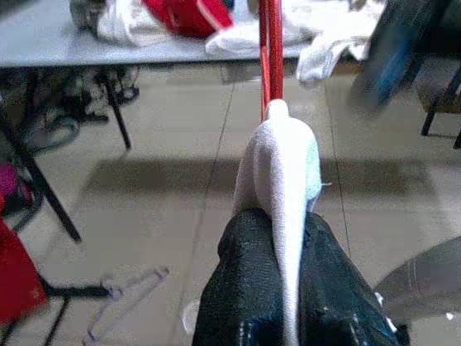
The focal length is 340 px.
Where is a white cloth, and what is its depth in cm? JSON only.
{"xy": [126, 24], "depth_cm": 77.5}
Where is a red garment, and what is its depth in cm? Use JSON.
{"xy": [191, 18], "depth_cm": 74.6}
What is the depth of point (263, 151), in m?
0.077
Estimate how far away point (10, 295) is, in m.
0.866
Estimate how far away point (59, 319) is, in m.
1.040
